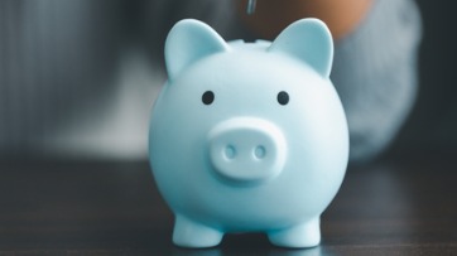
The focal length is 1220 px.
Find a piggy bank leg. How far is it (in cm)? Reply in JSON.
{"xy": [297, 235], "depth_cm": 60.7}
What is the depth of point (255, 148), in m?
0.58
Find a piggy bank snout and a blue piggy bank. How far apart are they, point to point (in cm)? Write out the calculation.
Piggy bank snout: at (246, 150), depth ≈ 58.5 cm
Blue piggy bank: at (248, 135), depth ≈ 58.3 cm
Gap in the image plane ≈ 0.7 cm
Depth gap = 58.5 - 58.3 = 0.2 cm
Distance = √(gap in the image plane² + depth gap²) = √(0.7² + 0.2²) = 0.7 cm
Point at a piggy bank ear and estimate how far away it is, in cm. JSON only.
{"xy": [307, 44], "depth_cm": 61.8}
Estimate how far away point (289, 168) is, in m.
0.59
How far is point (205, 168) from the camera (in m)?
0.60
